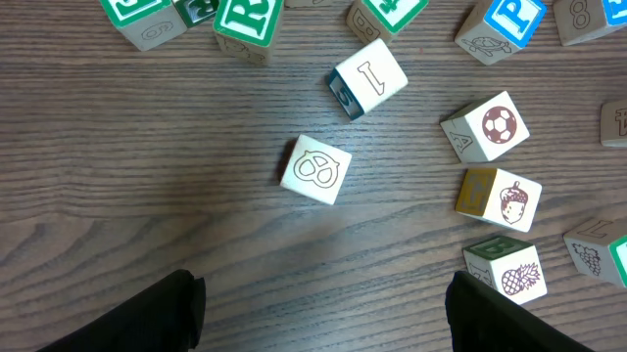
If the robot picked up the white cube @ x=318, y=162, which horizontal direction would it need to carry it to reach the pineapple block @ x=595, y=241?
right
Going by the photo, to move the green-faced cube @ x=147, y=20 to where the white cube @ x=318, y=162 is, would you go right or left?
right
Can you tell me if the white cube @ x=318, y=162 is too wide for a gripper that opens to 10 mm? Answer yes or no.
Yes.
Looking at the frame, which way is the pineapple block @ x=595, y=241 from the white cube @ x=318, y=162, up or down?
down
